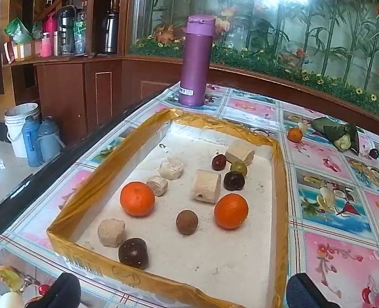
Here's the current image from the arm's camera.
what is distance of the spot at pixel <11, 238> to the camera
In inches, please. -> 7.5in
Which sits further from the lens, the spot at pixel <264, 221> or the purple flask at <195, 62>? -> the purple flask at <195, 62>
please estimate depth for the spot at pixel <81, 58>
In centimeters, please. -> 136.4cm
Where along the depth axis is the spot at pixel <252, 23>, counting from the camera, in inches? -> 50.0in
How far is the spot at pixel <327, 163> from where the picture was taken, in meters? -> 0.422m
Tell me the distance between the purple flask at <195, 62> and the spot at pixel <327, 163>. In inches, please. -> 13.9in
